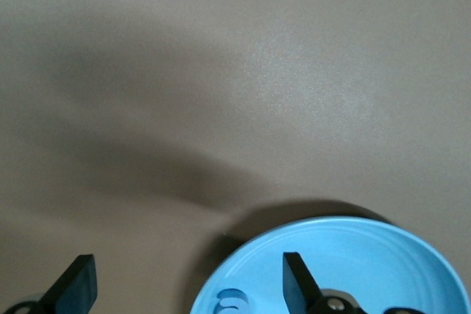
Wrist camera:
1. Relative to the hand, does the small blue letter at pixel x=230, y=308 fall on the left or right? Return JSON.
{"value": "right"}
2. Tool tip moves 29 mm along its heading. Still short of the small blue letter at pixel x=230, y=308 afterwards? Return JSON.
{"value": true}
